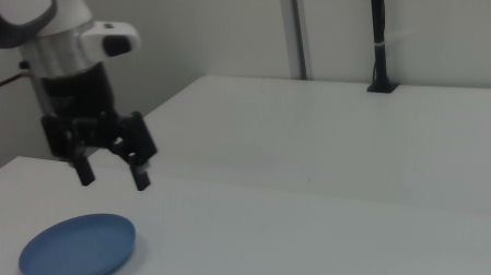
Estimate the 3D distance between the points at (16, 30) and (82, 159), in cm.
24.9
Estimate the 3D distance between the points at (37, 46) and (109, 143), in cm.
14.0
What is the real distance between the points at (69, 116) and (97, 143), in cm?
5.6
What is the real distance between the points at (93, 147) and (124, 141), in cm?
4.3
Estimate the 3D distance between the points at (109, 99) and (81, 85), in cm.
4.3
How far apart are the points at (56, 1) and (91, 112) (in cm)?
13.3
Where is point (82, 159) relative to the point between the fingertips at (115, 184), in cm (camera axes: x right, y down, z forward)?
-4.4, -3.4, 0.1
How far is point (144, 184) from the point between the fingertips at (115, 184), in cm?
5.7
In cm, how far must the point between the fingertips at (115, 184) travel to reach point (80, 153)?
6.3
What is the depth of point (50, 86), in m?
0.778
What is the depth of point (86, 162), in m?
0.897
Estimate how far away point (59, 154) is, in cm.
87.8
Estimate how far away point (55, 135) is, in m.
0.862
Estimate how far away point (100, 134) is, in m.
0.822
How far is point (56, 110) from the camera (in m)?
0.799
